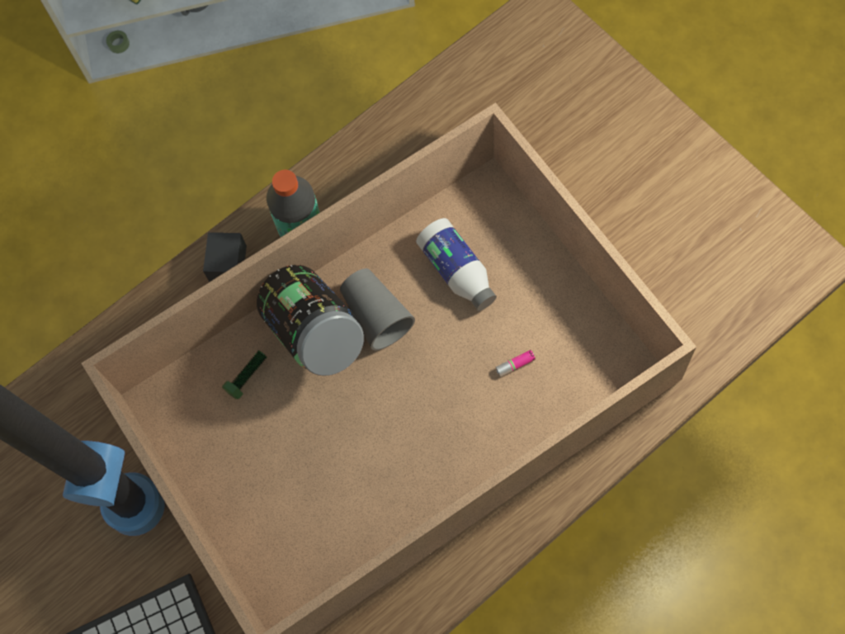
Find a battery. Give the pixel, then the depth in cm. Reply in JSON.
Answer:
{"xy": [515, 363], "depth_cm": 153.6}

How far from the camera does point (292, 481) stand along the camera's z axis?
4.962ft

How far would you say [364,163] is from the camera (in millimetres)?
1669

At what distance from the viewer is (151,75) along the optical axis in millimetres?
2812

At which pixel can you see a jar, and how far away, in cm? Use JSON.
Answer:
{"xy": [309, 320], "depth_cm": 144.7}

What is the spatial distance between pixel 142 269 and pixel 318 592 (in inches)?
52.70

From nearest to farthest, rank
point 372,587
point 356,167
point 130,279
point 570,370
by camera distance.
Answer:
point 372,587 < point 570,370 < point 356,167 < point 130,279

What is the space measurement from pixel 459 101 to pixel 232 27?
1.291 metres

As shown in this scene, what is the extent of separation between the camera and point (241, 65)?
2.808 meters

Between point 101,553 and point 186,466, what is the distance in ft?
0.472

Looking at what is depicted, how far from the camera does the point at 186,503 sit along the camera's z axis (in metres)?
1.481

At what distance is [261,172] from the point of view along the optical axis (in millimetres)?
2706

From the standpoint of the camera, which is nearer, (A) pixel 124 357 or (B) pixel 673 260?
(A) pixel 124 357

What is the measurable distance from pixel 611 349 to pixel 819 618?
3.415ft

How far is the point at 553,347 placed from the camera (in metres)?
1.555

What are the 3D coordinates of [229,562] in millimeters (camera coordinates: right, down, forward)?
(-231, 295, 1481)

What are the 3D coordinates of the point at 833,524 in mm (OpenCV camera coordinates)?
(786, 397, 2359)

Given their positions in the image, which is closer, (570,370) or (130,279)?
(570,370)

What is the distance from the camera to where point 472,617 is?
2336 mm
